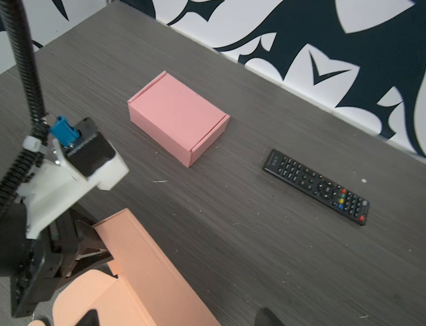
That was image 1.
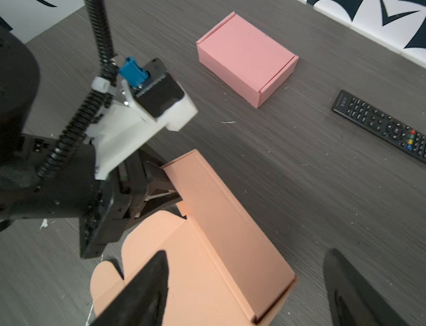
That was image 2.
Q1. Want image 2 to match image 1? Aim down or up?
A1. up

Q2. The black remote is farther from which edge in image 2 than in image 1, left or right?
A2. left

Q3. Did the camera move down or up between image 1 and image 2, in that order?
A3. down

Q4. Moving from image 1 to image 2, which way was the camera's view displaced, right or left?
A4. left

